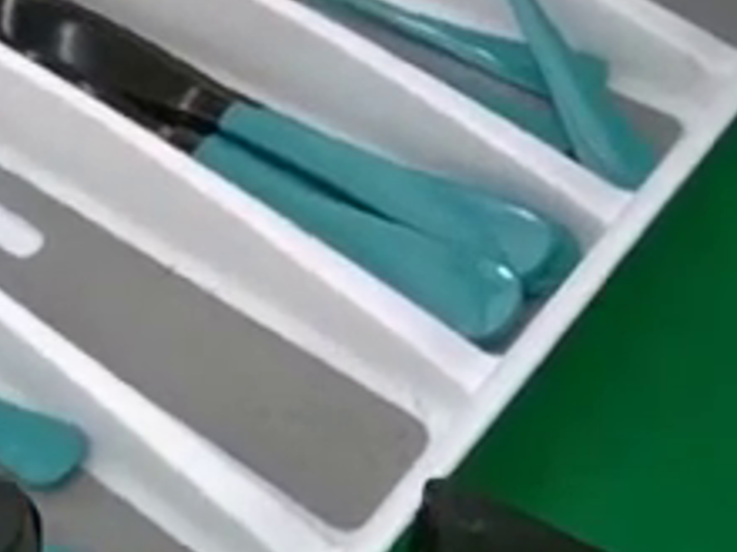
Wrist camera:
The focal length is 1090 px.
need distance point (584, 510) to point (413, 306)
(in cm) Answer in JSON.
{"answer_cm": 5.9}
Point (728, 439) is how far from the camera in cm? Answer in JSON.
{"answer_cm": 26.4}
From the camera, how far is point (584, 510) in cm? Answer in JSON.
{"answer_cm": 25.4}
